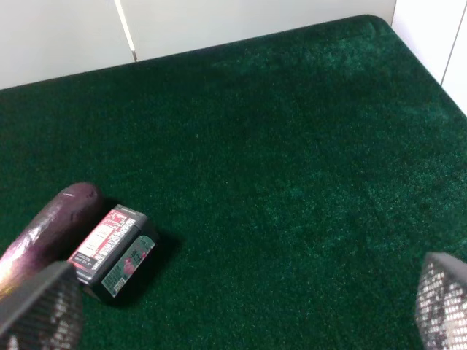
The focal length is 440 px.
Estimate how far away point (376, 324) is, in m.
0.38
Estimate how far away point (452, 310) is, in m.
0.10
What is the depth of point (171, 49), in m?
0.67
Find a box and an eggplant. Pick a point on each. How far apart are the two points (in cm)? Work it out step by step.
Box: pixel (113, 251), depth: about 39.6 cm
Eggplant: pixel (47, 227), depth: about 42.6 cm
Gap in the image plane: about 7.3 cm
Depth gap = 42.6 - 39.6 = 3.0 cm
Distance = sqrt(gap in the image plane^2 + depth gap^2) = sqrt(7.3^2 + 3.0^2) = 7.9 cm
